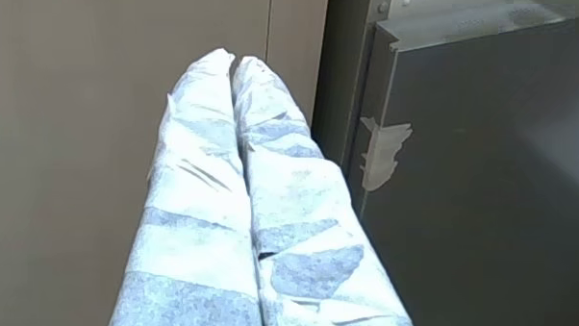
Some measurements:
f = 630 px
Measure the spot at [574, 316] to the spot at [22, 241], straight line.
(1) 105.2 centimeters
(2) 71.2 centimeters
Answer:
(1)
Give me the depth of the spot at [574, 316].
(1) 276.3 centimeters
(2) 132.9 centimeters
Answer:
(2)
How far does the camera sit from the spot at [26, 208]?
(1) 348.5 centimeters
(2) 159.0 centimeters
(3) 72.5 centimeters
Answer:
(3)
Okay, the spot at [419, 284] versus the spot at [123, 190]: which one's closer to the camera?
(1) the spot at [419, 284]
(2) the spot at [123, 190]
Answer:
(2)
How far is the spot at [123, 190] from the spot at [180, 33]?
(1) 15.9 centimeters
(2) 23.1 centimeters
Answer:
(2)
What's the distance to the spot at [163, 12] from the camera position?
(1) 62.1 centimeters
(2) 16.6 centimeters
(3) 32.1 centimeters
Answer:
(1)
Which would the camera see as farther away: the spot at [22, 241] or the spot at [180, 33]?
(1) the spot at [22, 241]
(2) the spot at [180, 33]
Answer:
(1)
